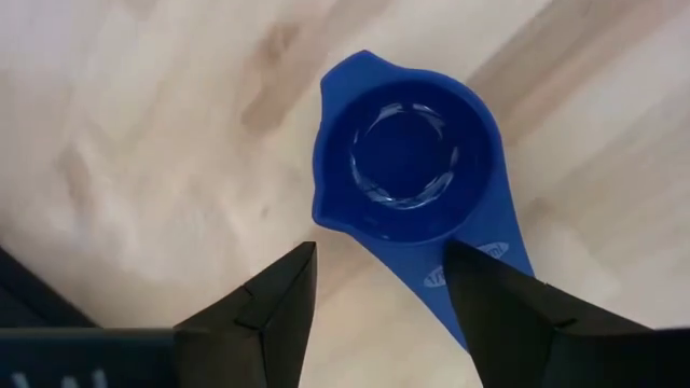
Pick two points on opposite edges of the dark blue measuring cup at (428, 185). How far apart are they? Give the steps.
Physical size ≈ 8.7 cm
Edges: (322, 97), (533, 273)
Size in pixels = √((533 − 322)² + (273 − 97)²) = 275 px
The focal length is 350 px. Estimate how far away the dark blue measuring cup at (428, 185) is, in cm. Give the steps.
Depth = focal length × physical size / size in pixels = 350 × 8.7 / 275 = 11.1 cm
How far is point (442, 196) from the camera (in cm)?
11.4
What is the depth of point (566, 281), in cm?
12.7
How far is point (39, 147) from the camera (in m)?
0.14
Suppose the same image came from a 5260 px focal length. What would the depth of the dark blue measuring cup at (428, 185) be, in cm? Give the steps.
Depth = focal length × physical size / size in pixels = 5260 × 8.7 / 275 = 166.4 cm
